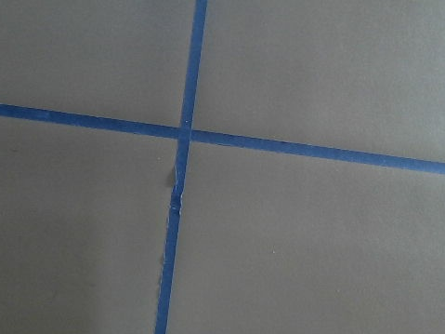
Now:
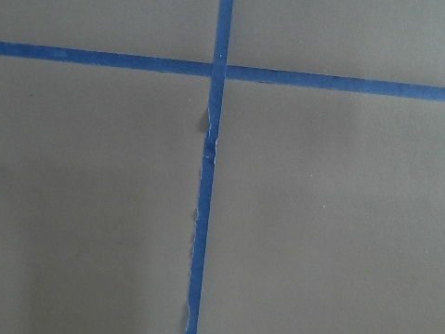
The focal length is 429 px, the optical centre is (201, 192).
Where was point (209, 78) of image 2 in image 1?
[176, 140]
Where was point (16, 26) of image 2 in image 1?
[4, 89]
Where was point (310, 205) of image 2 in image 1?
[262, 250]
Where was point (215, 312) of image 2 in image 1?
out of view
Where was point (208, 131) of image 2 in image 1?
[174, 186]
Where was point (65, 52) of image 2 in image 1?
[48, 114]
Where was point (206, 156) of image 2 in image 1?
[173, 208]
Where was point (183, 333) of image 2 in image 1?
out of view
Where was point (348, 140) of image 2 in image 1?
[294, 196]
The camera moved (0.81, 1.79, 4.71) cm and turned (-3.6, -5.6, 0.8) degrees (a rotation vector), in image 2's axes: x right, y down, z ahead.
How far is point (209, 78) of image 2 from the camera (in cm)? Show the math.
Match in image 1: (176, 140)
Lens distortion: small
Corrected for the turn = (176, 140) rotated by (3.6, 5.6, -0.8) degrees = (217, 113)
Shift in y = 113 - 78 = 35 px
Pixels from centre = 113 - 192 = -79 px
Depth = (focal length * move down - pixels from centre * move ahead) / shift = (429 * 1.79 - (-79) * 4.71) / 35 = (767.91 - (-372.09)) / 35 = 1140 / 35 = 32.6 cm
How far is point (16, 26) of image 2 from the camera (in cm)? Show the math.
Match in image 1: (4, 89)
Lens distortion: small
Corrected for the turn = (4, 89) rotated by (3.6, 5.6, -0.8) degrees = (48, 67)
Shift in y = 67 - 26 = 41 px
Pixels from centre = 67 - 192 = -125 px
Depth = (focal length * move down - pixels from centre * move ahead) / shift = (429 * 1.79 - (-125) * 4.71) / 41 = (767.91 - (-588.75)) / 41 = 1356.66 / 41 = 33.1 cm
